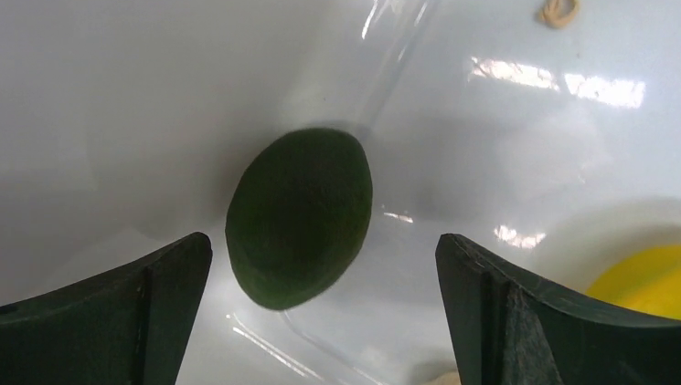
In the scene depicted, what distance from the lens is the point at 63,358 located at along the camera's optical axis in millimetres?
69

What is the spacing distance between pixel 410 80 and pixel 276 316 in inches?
5.97

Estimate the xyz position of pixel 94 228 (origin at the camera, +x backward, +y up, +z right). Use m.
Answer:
(-0.246, -0.023, -0.153)

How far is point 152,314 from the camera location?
0.102m

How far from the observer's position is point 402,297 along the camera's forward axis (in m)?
0.208

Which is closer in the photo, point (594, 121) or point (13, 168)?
point (594, 121)

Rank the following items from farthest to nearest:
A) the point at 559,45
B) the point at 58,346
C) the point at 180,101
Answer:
the point at 180,101 > the point at 559,45 > the point at 58,346

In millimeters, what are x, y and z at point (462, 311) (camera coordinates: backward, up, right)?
(-117, -36, 37)

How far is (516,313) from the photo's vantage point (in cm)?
8.4

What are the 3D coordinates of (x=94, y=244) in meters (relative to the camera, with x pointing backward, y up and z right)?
(-0.250, -0.033, -0.156)

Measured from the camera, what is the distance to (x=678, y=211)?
0.164 metres

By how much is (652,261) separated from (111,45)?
27.2 cm

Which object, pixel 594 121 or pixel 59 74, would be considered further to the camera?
pixel 59 74

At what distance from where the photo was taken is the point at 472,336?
11.1 centimetres

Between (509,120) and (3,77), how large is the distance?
0.906 ft

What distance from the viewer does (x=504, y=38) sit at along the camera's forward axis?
0.161 m

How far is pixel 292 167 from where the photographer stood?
0.161m

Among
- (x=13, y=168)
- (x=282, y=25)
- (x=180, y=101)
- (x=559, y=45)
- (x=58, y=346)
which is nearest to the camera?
(x=58, y=346)

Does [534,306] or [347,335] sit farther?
[347,335]

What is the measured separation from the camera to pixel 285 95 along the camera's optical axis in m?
0.189

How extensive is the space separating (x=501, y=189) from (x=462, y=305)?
0.079 metres

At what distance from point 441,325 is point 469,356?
0.328 feet

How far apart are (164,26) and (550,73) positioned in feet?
0.588
